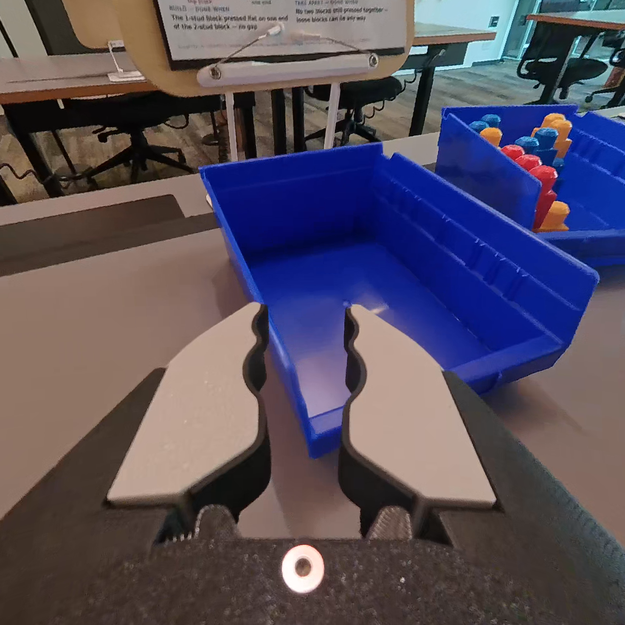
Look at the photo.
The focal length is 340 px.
1. Is the wooden stand at pixel (275, 81) out past 200 millimeters from the camera? True or false?
true
2. the camera and pixel (451, 82) less than 10000 millimeters apart? True or false?
true
3. Which is closer to where the photo was taken from, pixel (199, 104) or pixel (28, 345)? Reply in plain English.
Pixel (28, 345) is closest.
4. distance from camera to pixel (116, 242)? I need it in millimeters. A rough figure will do. Reply in plain English.
442 millimeters.
